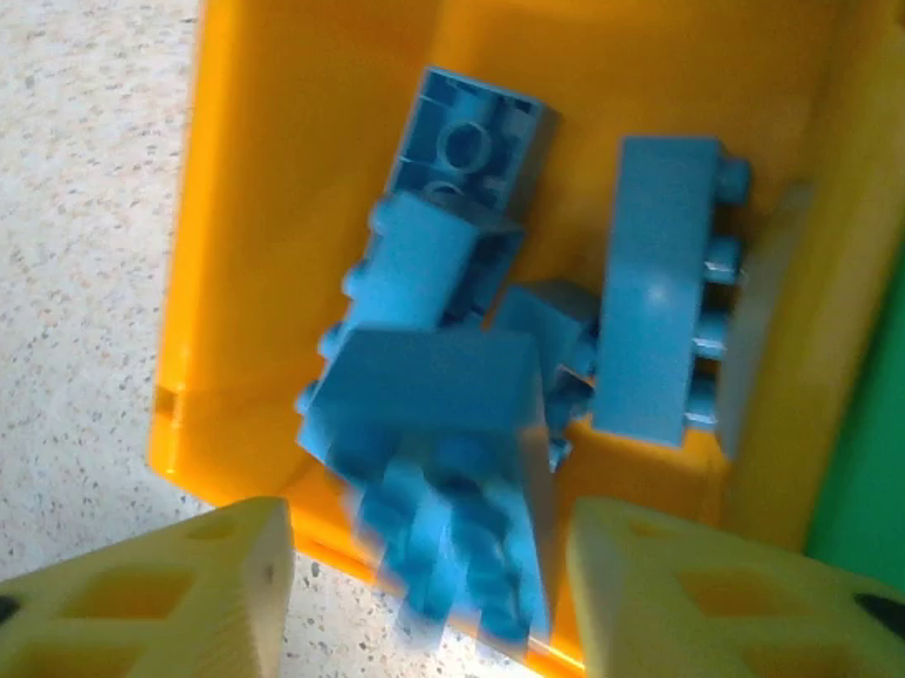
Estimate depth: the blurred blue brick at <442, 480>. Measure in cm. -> 8.6 cm
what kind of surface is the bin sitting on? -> It's sitting on a pale, speckled surface.
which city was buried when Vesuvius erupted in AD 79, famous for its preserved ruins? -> That was Pompeii, in what is now Italy.
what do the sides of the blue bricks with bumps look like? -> They have rows of round studs sticking out.
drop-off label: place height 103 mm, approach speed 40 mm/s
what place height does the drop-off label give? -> The place height is 103 mm.
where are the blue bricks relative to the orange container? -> inside the orange container
